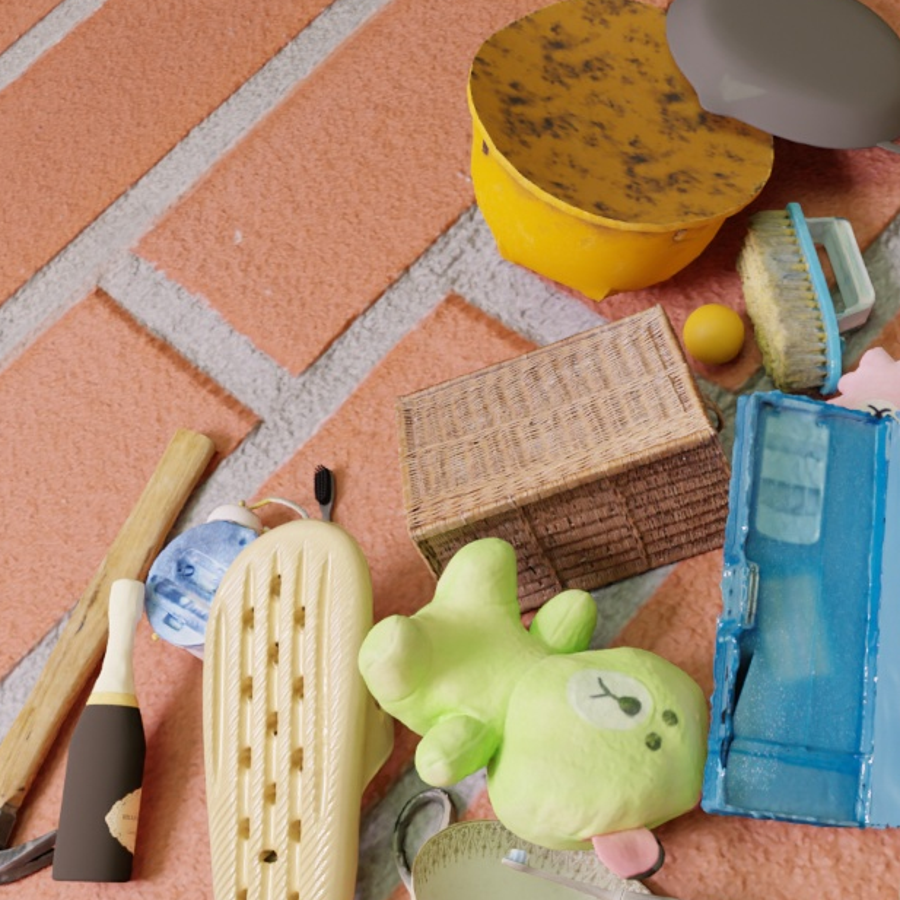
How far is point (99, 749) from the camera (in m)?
0.806
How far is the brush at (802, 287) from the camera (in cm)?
86.4
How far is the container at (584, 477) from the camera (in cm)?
81.5
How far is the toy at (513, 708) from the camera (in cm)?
73.4
